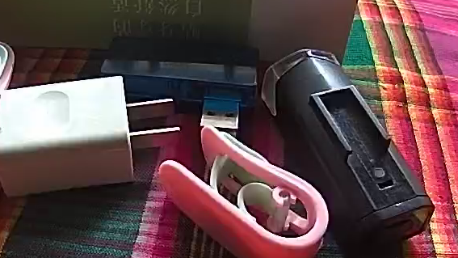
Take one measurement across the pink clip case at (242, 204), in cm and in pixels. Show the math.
Actual span ≈ 2.5 cm
Edge pixels: (217, 240), (271, 165)
Span in pixels = √((271 - 217)² + (240 - 165)²) = 92 px
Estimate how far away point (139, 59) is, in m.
0.168
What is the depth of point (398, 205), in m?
0.121
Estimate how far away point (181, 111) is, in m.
0.171
